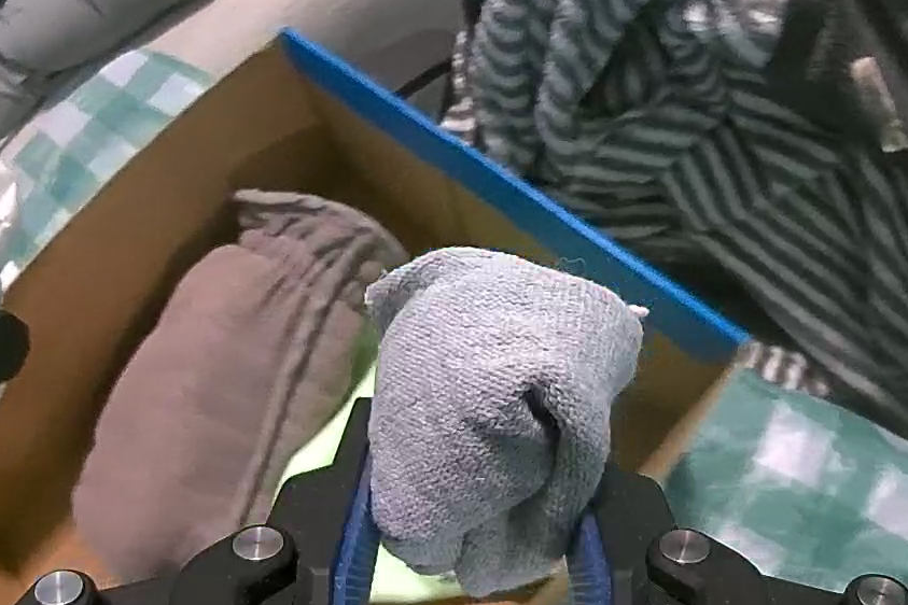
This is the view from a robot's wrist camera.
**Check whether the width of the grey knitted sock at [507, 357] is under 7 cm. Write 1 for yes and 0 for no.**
1

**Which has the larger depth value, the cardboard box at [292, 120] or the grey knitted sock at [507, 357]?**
The cardboard box.

